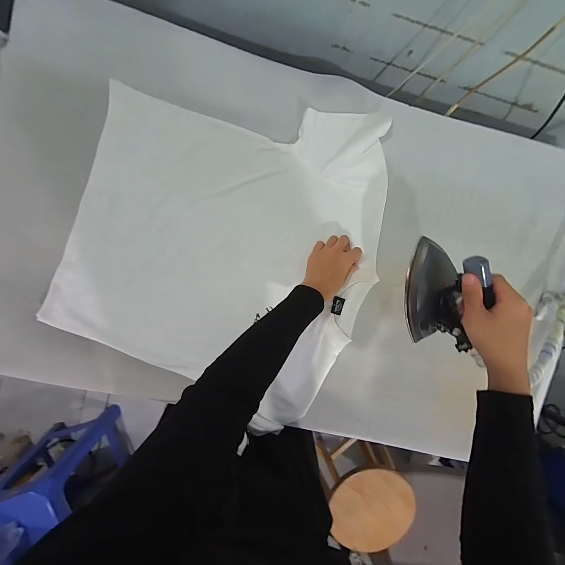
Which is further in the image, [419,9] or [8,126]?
[8,126]

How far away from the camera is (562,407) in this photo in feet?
5.599

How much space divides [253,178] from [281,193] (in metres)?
0.070

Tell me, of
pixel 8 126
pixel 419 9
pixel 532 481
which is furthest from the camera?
pixel 8 126

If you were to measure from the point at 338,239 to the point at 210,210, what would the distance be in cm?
28.2

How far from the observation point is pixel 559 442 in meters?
1.552

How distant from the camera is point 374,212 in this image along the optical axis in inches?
23.49

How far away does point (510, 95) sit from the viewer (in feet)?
2.131

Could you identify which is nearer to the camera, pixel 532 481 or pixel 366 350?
pixel 532 481

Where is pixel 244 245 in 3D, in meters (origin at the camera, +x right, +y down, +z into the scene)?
(-0.085, -0.083, 0.602)

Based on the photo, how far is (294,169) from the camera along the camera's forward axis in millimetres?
582

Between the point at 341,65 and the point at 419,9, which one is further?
the point at 341,65

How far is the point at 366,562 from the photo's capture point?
4.465 ft

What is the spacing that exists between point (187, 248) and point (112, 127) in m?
0.268

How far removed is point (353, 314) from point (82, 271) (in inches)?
23.86

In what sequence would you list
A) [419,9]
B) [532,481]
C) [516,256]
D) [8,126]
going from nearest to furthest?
1. [532,481]
2. [419,9]
3. [8,126]
4. [516,256]

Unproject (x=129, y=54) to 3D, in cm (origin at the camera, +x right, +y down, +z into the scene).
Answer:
(-35.5, -52.9, 61.9)

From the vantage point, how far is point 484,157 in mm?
613

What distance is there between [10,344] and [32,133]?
0.451 meters

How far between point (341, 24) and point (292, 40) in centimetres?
13.2

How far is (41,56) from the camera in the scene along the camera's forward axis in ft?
1.842

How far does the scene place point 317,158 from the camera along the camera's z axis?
1.899 ft

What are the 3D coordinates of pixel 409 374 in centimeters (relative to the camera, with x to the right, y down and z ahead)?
(31.2, 22.6, 65.6)
